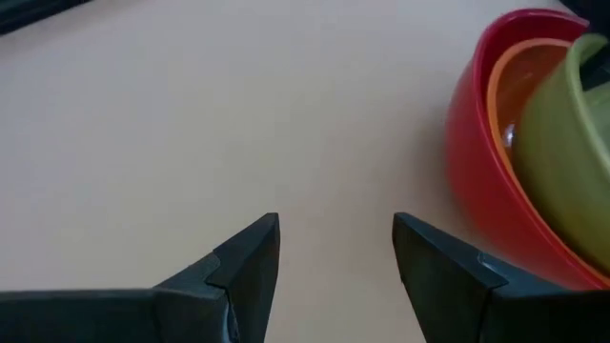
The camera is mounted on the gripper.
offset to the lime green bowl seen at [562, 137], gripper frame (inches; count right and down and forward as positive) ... [6.4, -0.3, 4.3]
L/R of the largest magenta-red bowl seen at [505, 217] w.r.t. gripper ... right
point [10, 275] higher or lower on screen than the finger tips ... lower
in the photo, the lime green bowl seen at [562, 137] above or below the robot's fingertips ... above
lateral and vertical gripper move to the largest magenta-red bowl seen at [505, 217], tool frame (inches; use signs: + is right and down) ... [5.1, 1.8]
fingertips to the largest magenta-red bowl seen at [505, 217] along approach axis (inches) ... 3.8
